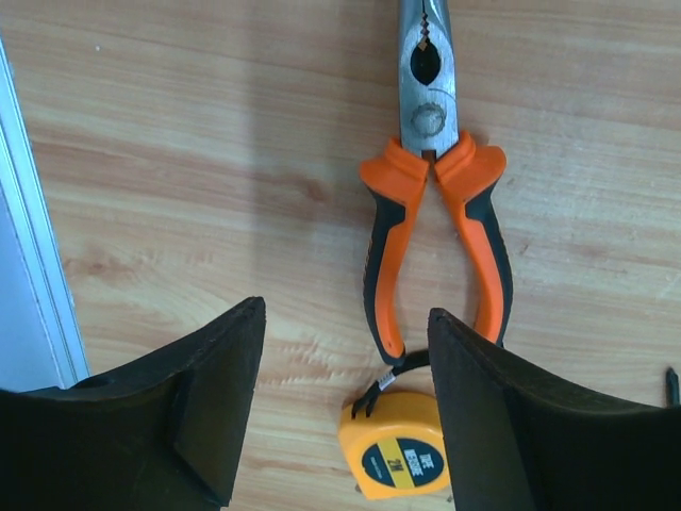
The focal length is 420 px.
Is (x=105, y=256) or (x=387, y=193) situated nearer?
(x=387, y=193)

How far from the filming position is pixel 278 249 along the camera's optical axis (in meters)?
0.175

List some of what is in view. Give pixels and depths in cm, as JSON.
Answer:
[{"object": "orange pliers", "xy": [430, 128], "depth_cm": 12.7}, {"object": "tape measure", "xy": [399, 458], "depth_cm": 20.4}]

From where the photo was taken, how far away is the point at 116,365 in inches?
8.71

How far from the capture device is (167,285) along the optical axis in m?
0.191

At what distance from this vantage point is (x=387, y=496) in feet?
0.722

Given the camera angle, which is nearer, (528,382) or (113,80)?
(528,382)

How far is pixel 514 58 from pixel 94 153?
0.517ft

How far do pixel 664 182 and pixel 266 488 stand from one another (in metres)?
0.267

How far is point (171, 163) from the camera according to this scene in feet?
0.527

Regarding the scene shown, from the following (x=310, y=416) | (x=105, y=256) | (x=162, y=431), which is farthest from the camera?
(x=310, y=416)

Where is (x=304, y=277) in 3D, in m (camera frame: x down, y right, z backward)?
(0.008, -0.018, -0.181)

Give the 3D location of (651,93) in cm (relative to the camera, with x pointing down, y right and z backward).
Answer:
(-5.3, 9.7, -13.1)

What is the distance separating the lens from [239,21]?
13.3 cm

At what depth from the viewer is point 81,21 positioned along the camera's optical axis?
138 millimetres

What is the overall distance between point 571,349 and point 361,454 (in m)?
0.111

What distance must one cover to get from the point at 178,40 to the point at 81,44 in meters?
0.035

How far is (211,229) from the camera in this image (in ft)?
0.569
